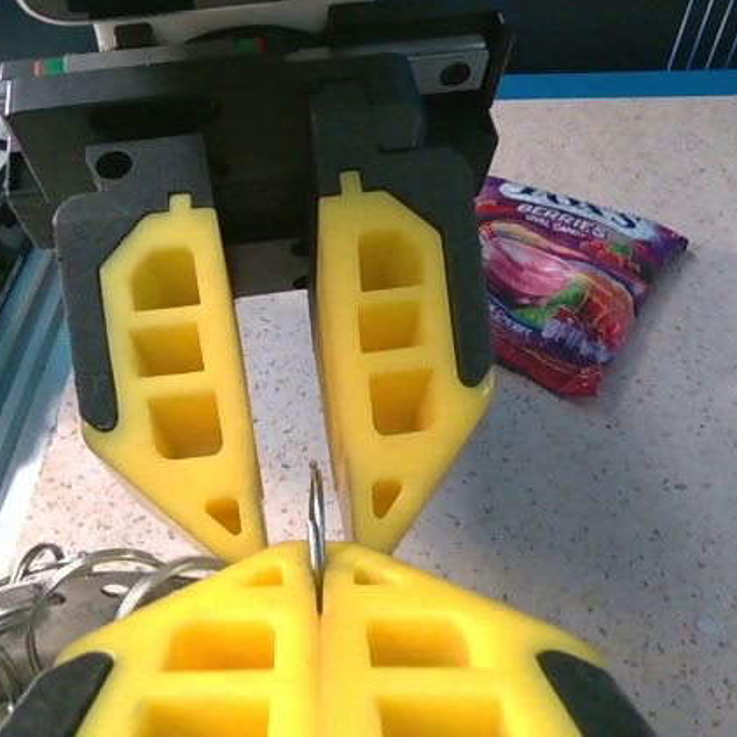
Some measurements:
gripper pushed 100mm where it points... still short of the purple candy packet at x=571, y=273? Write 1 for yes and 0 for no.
1

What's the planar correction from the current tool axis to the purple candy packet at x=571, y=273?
Right 5.5in / down 2.6in.

